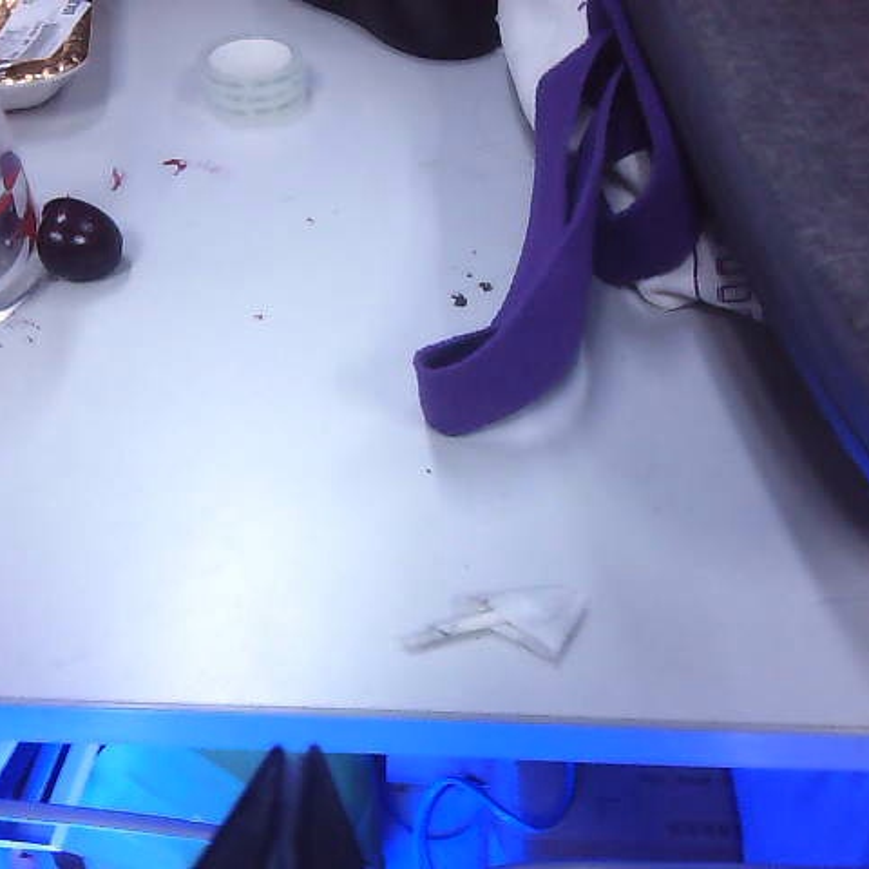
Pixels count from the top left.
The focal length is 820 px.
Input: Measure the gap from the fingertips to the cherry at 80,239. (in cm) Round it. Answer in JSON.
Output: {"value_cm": 23}
